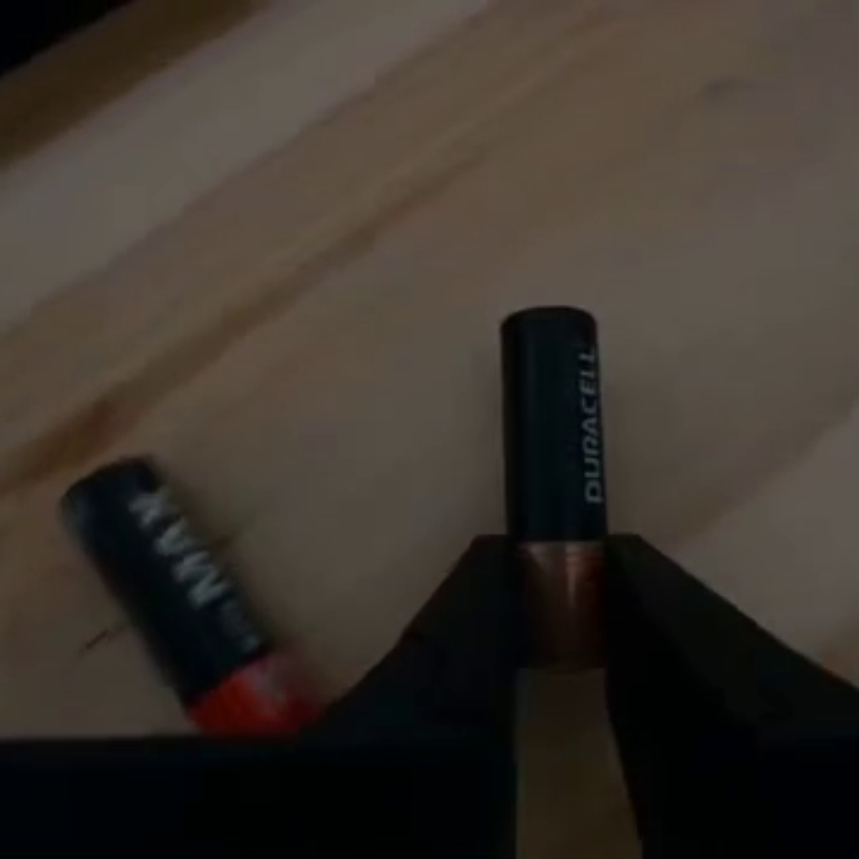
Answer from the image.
Question: Report the depth value at the dark battery at x=232, y=676.
A. 3.8 cm
B. 6.1 cm
C. 15.7 cm
D. 9.8 cm
Answer: D

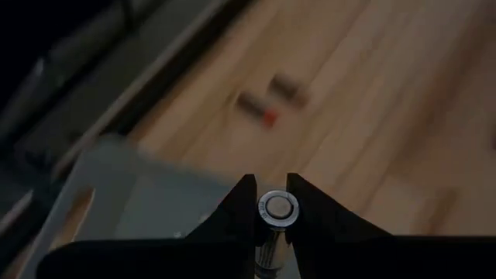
Question: Report the depth value at the copper-topped battery at x=284, y=87.
A. 50.5 cm
B. 29.2 cm
C. 16.9 cm
D. 87.4 cm
Answer: B

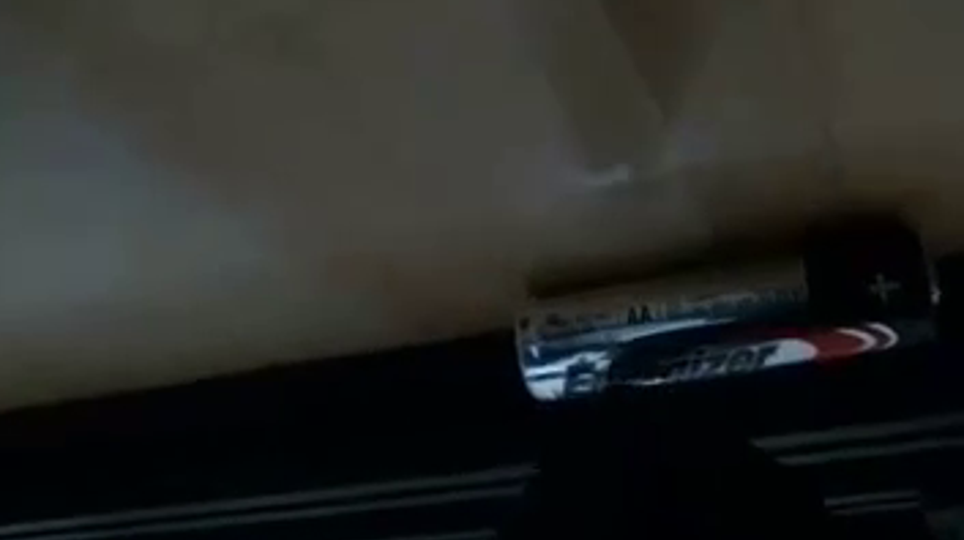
Question: Report the depth value at the battery at x=828, y=304.
A. 17.6 cm
B. 9.9 cm
Answer: B

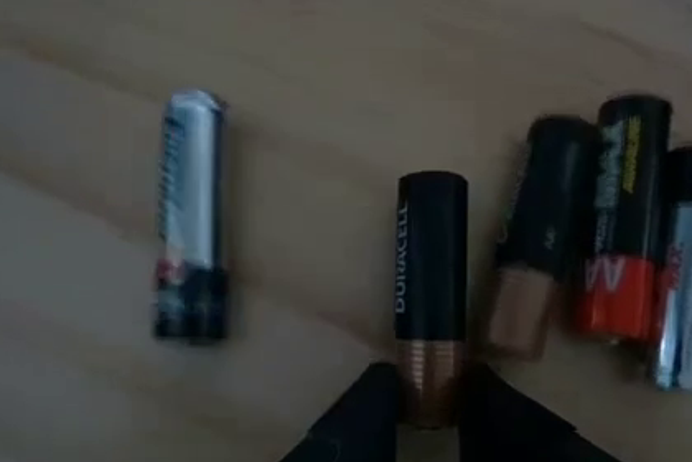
Question: Report the depth value at the dark battery at x=617, y=301.
A. 10.2 cm
B. 6.9 cm
Answer: A

